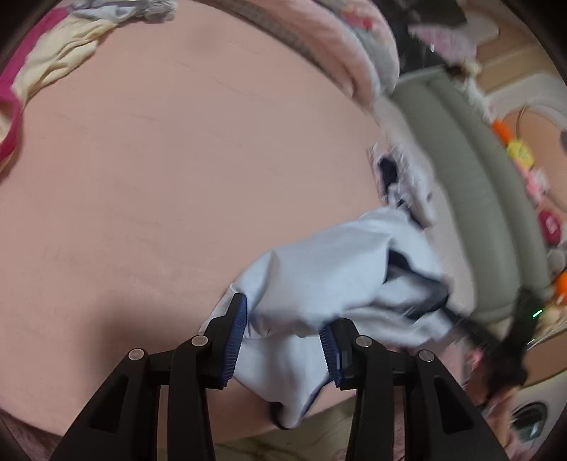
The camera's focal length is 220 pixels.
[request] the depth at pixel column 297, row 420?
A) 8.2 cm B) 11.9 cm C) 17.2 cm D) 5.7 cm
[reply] B
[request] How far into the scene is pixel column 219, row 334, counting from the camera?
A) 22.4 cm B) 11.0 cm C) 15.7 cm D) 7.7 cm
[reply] D
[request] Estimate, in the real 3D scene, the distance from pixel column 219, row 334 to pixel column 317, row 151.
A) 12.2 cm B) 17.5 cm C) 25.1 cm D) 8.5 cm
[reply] C
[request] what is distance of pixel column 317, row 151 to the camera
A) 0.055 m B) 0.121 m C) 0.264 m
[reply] C
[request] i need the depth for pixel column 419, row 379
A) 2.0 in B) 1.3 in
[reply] A
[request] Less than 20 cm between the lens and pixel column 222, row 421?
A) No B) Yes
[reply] B
